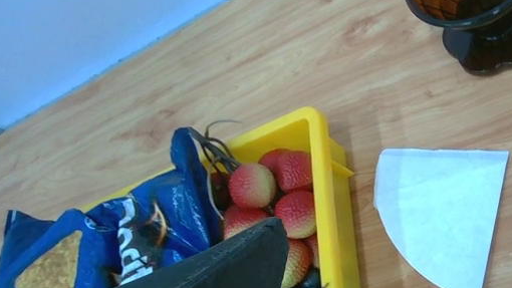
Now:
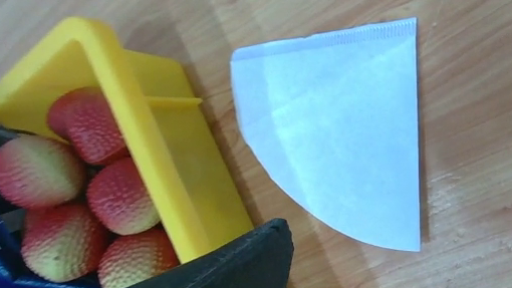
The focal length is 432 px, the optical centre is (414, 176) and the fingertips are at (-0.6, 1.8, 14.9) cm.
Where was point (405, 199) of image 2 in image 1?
[476, 261]
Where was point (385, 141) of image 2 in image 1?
[472, 222]
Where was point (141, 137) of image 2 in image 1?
[324, 179]
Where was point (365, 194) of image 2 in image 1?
[449, 254]
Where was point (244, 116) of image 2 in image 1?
[379, 189]
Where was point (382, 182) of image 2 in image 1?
[463, 248]
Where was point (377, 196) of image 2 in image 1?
[458, 257]
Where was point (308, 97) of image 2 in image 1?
[426, 185]
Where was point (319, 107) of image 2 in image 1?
[432, 192]
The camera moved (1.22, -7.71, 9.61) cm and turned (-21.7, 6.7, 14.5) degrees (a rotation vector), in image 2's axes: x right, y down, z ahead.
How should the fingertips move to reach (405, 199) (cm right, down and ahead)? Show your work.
Match in image 1: (476, 261)
Lens distortion: small
Corrected for the turn = (476, 261) rotated by (21.7, -6.7, -14.5) degrees = (423, 85)
Disparity in y = 85 - 199 = -114 px
Pixels from centre = 85 - 176 = -91 px
Depth = (focal length · move down - pixels from centre · move ahead) / disparity = (432 · (-7.71) - (-91) · 9.61) / (-114) = (-3330.72 - (-874.51)) / (-114) = -2456.21 / (-114) = 21.5 cm
Right of the camera = (x - centre x) · depth / focal length = (405 - 414) · 21.5 / 432 = -0.4 cm
Down from the camera = (y - centre y) · depth / focal length = (199 - 176) · 21.5 / 432 = 1.1 cm
From the fingertips = (right, down, depth) - fingertips = (-0.4, 1.1, 21.5) - (-0.6, 1.8, 14.9) = (0.2, -0.7, 6.6) cm
If I closed now, would that point be between the fingertips? no
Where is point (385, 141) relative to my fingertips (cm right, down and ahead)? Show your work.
Match in image 1: (472, 222)
Lens distortion: small
Corrected for the turn = (472, 222) rotated by (21.7, -6.7, -14.5) degrees = (411, 47)
Disparity in y = 47 - 141 = -94 px
Pixels from centre = 47 - 176 = -129 px
Depth = (focal length · move down - pixels from centre · move ahead) / disparity = (432 · (-7.71) - (-129) · 9.61) / (-94) = (-3330.72 - (-1239.69)) / (-94) = -2091.03 / (-94) = 22.2 cm
Right of the camera = (x - centre x) · depth / focal length = (385 - 414) · 22.2 / 432 = -1.5 cm
Down from the camera = (y - centre y) · depth / focal length = (141 - 176) · 22.2 / 432 = -1.8 cm
From the fingertips = (right, down, depth) - fingertips = (-1.5, -1.8, 22.2) - (-0.6, 1.8, 14.9) = (-0.9, -3.6, 7.3) cm
If I closed now, would that point be between the fingertips? no
